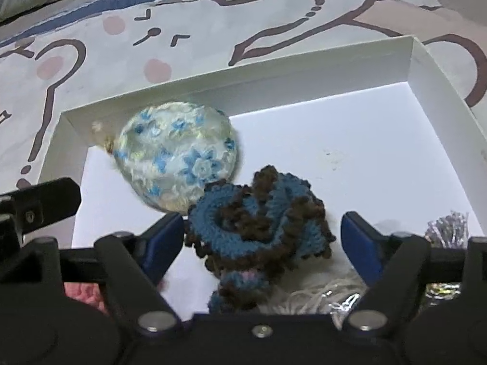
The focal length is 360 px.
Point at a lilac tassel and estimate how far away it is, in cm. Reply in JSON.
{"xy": [448, 227], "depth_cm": 16.8}
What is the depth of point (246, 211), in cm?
18.7
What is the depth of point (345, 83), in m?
0.30
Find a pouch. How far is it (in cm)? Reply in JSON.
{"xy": [176, 162], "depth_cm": 24.9}
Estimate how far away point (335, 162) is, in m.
0.26
